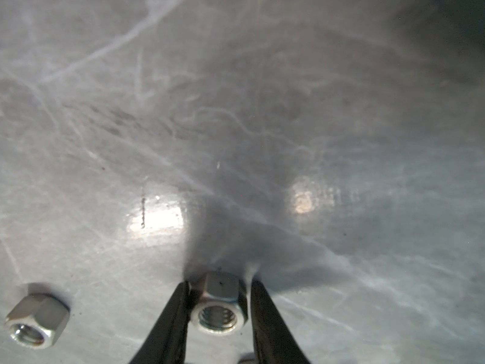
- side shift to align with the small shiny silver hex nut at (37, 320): 3.5 in to the left
